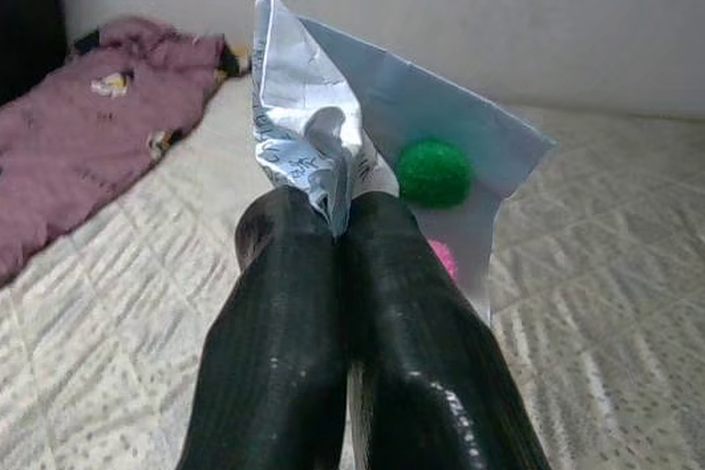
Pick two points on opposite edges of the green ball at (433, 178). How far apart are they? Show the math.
Real size ≈ 1.8 cm
Edges: (433, 138), (433, 209)
Size in pixels = 209 - 138 = 71 px
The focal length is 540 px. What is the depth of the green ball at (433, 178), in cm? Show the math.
Depth = focal length · real size / size in pixels = 540 · 1.8 / 71 = 13.7 cm
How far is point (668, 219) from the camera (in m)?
0.867
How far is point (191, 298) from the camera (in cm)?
67.8
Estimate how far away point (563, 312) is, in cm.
67.1
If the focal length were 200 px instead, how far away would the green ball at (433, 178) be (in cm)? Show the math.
Depth = focal length · real size / size in pixels = 200 · 1.8 / 71 = 5.1 cm
